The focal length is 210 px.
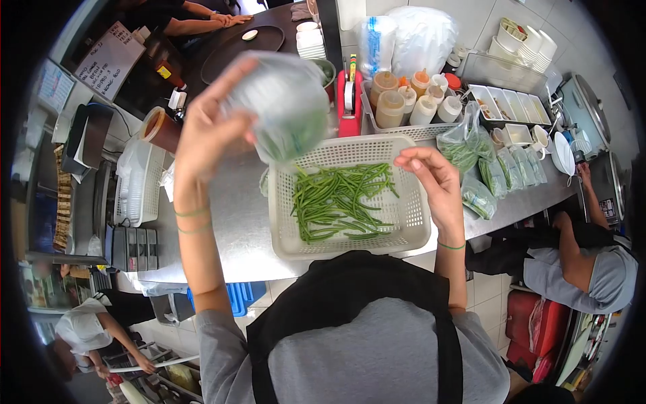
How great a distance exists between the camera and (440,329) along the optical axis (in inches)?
6.73

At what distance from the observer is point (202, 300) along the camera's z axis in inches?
10.24

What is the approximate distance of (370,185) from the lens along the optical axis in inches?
21.12

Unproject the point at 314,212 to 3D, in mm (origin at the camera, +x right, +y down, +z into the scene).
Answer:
(-38, 17, 535)

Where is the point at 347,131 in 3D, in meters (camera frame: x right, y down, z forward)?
(0.047, -0.194, 0.520)

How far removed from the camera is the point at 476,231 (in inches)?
19.45

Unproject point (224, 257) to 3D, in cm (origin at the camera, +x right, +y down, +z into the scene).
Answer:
(-32.3, 15.9, 56.3)

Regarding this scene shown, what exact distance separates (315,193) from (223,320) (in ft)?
1.214

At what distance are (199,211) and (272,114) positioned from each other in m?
0.146

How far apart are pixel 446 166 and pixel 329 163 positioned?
1.156 feet

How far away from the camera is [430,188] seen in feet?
0.799

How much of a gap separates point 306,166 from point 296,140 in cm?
26.9

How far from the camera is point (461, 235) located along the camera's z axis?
9.87 inches

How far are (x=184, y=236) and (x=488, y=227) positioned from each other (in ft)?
2.383

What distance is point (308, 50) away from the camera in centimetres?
49.5

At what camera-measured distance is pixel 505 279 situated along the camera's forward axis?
123.3cm

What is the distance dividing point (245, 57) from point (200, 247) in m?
0.239

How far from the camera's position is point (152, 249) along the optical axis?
0.585m
